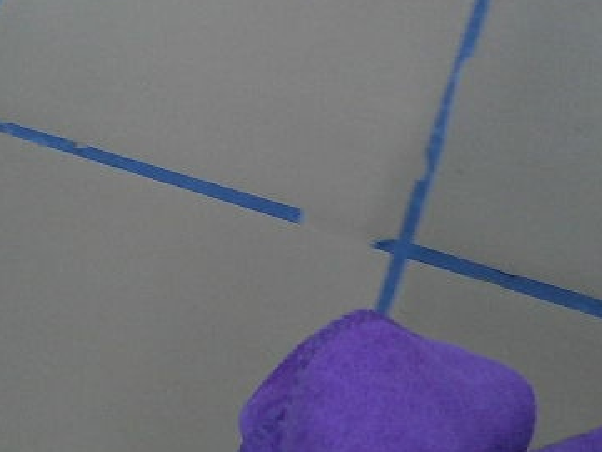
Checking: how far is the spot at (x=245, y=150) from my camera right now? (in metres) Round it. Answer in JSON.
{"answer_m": 0.54}
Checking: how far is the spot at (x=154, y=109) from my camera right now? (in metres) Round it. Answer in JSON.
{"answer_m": 0.57}
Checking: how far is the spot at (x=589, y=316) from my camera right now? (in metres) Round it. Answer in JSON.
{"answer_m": 0.45}
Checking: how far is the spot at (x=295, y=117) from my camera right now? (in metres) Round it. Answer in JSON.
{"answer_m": 0.54}
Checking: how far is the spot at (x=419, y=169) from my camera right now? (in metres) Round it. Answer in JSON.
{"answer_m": 0.50}
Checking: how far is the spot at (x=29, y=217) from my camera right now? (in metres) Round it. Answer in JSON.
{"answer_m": 0.59}
